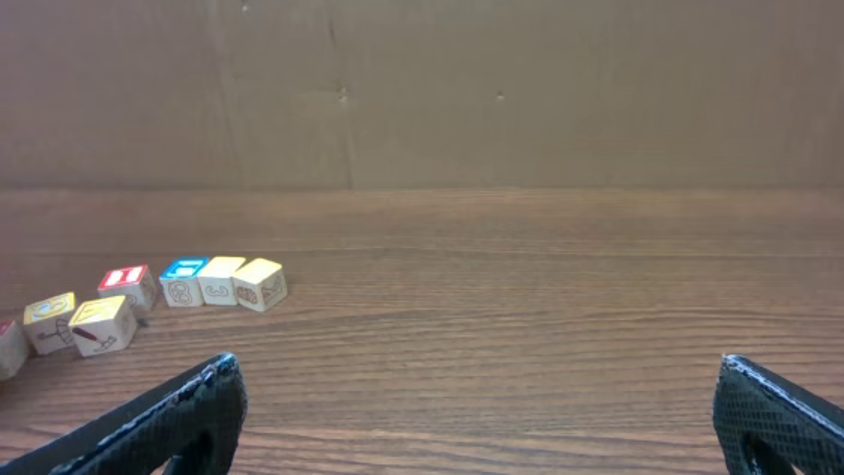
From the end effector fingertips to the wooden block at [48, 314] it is 0.415m.
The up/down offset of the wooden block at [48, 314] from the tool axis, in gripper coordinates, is 0.154m down.
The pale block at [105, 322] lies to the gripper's left.
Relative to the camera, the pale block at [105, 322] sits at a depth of 0.356m.
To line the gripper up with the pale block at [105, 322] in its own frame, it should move 0.275m left and 0.157m down.
